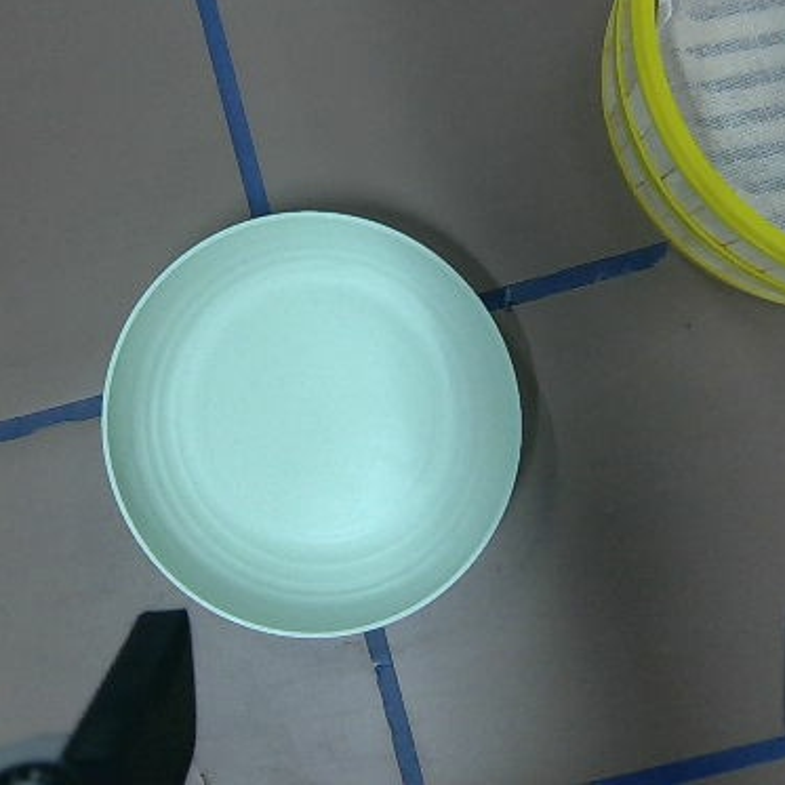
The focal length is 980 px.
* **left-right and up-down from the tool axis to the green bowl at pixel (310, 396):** Left: 6.3 centimetres; down: 3.5 centimetres.
